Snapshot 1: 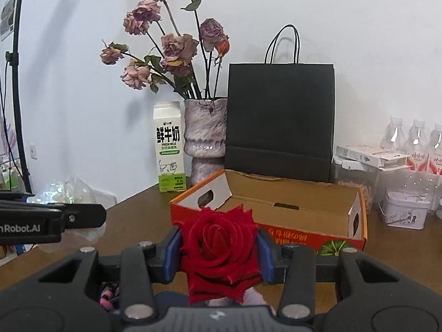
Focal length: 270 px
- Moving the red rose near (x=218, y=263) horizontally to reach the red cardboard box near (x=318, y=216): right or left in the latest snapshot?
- Right
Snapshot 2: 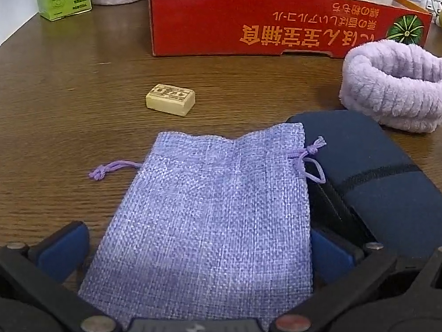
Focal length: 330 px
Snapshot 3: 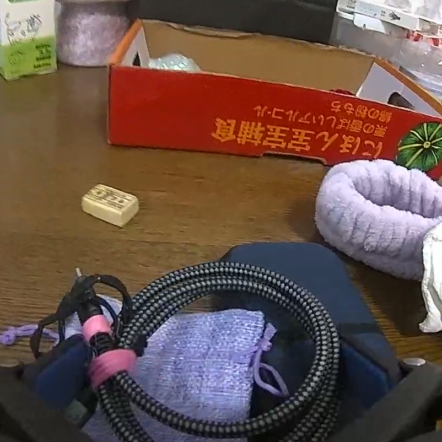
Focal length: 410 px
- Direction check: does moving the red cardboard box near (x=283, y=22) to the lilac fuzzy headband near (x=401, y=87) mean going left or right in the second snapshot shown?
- Right
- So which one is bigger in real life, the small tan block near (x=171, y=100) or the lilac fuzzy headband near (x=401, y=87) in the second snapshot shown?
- The lilac fuzzy headband
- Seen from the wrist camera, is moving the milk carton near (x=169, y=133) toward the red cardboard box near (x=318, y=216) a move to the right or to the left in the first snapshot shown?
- Right
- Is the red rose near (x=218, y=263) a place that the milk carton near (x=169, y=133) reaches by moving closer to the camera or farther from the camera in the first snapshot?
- Closer
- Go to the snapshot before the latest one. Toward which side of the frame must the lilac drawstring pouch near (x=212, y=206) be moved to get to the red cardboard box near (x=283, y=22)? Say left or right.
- Right
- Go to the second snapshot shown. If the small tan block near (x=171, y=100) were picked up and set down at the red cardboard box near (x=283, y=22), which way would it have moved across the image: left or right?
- Right
